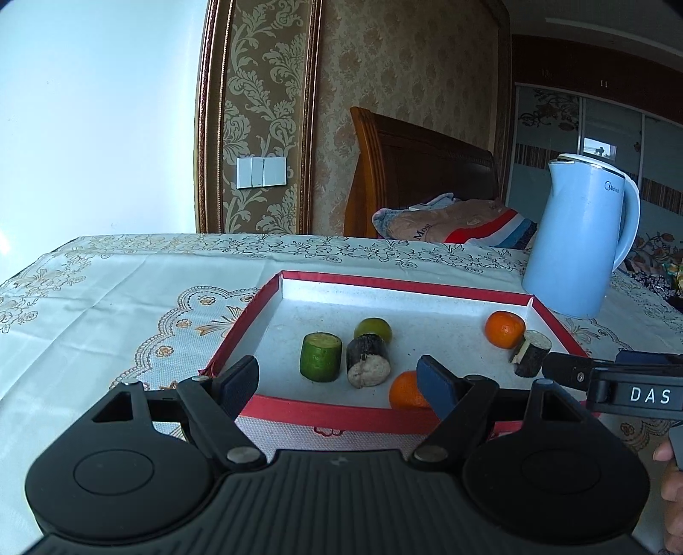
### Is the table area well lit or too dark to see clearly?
Well lit

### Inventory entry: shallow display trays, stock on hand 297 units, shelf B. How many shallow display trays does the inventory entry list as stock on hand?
297 units

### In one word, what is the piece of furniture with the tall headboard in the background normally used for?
Sleeping

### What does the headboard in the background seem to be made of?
It seems to be made of dark brown wood.

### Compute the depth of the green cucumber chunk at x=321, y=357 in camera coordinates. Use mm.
237 mm

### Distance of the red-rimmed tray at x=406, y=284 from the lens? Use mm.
354 mm

